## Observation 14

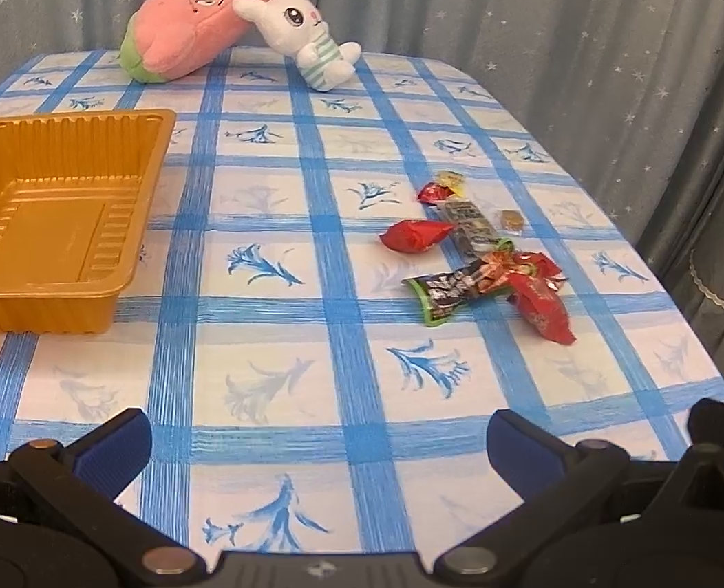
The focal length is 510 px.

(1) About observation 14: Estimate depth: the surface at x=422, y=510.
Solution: 0.276 m
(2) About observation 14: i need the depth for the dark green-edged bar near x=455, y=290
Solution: 0.400 m
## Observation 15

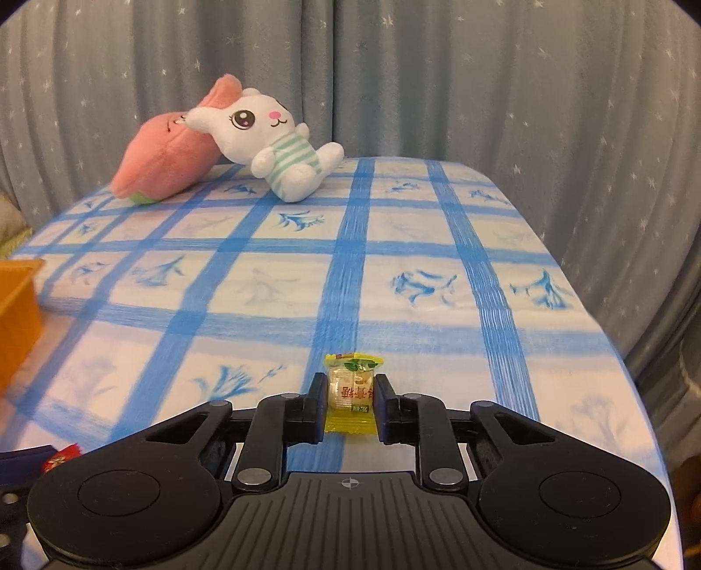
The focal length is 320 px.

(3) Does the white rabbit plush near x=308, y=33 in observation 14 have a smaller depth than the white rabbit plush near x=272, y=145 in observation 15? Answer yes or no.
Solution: no
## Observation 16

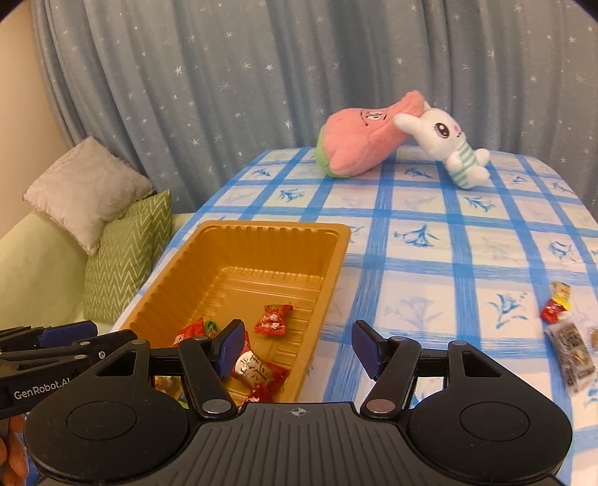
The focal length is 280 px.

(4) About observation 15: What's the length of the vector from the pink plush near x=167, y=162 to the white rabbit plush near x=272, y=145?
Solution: 0.161 m
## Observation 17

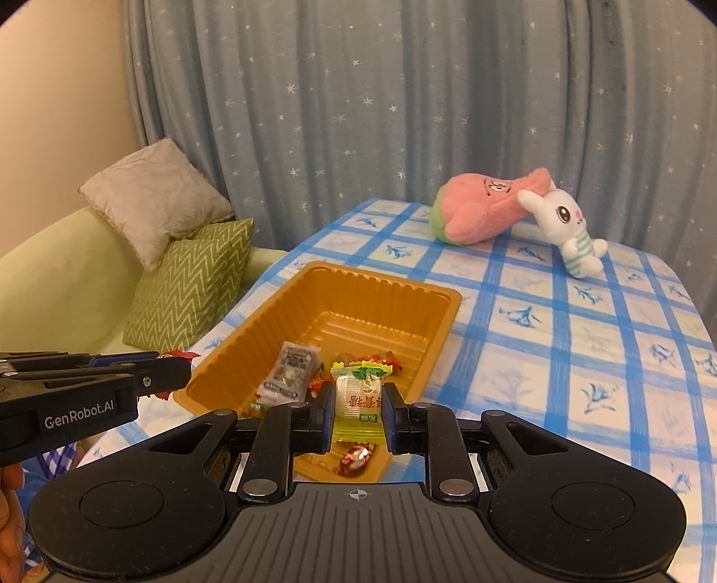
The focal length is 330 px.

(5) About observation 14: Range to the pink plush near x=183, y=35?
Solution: 0.596 m
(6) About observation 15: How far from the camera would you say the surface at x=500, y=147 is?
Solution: 0.573 m
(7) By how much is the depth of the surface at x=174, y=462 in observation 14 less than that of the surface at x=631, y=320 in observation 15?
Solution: 0.450 m
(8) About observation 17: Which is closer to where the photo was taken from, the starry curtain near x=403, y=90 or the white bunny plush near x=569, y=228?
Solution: the white bunny plush
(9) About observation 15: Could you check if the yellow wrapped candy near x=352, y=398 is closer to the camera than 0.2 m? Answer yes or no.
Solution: yes
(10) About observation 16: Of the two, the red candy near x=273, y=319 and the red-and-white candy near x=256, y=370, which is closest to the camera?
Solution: the red-and-white candy
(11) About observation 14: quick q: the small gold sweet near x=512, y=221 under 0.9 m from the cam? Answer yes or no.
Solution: yes
